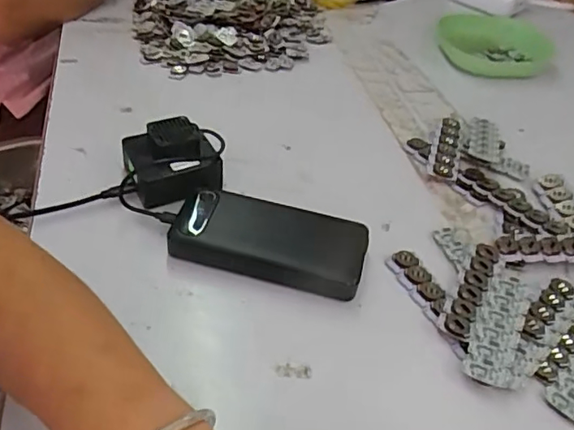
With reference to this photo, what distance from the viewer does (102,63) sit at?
2.189 ft

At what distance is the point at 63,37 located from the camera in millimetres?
705

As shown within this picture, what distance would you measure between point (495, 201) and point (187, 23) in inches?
17.45

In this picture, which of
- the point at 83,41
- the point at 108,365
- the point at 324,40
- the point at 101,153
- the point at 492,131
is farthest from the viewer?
the point at 324,40

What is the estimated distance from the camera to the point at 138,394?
24.3cm

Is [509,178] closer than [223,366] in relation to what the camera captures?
No

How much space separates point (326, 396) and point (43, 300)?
0.204 metres

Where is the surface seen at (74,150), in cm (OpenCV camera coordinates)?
(-20.9, -6.4, 53.1)

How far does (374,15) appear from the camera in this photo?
2.838 feet

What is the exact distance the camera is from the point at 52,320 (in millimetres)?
252

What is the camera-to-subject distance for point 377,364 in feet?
1.300

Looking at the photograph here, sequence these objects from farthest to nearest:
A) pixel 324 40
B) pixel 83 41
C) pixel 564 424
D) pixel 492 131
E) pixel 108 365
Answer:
pixel 324 40, pixel 83 41, pixel 492 131, pixel 564 424, pixel 108 365

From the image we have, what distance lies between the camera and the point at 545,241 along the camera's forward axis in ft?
1.613

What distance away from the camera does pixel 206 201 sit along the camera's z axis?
0.470 metres

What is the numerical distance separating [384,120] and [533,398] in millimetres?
347

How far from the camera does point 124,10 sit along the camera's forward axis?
769mm

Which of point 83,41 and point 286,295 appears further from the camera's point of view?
point 83,41

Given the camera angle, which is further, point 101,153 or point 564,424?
point 101,153

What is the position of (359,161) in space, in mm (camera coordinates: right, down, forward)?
(74, -55, 577)

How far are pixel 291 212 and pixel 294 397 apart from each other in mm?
162

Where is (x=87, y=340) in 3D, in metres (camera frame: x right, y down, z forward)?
(-0.093, 0.059, 0.251)

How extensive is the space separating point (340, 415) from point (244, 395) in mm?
66

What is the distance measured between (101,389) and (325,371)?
189 millimetres
